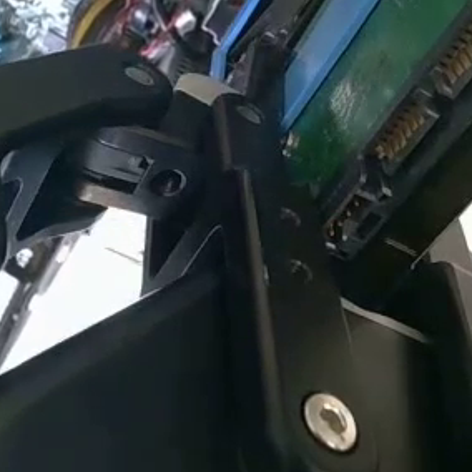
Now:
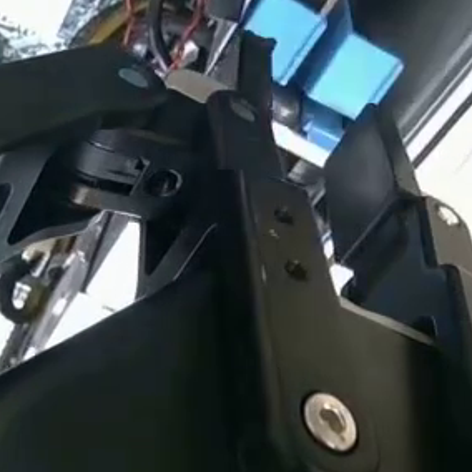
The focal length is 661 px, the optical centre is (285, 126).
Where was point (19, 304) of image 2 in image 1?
[23, 264]
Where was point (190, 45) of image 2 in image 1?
[188, 14]
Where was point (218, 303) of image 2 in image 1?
on the gripper
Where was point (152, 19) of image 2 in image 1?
out of view
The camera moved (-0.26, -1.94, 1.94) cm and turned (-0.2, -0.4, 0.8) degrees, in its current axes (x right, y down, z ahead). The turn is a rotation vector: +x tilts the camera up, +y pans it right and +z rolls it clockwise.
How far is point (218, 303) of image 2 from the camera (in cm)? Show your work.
In image 1: it moves with the camera, so can't triangulate
Estimated depth ≈ 8.1 cm
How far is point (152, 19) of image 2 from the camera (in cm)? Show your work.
In image 1: out of view, so can't triangulate
Estimated depth ≈ 28.7 cm
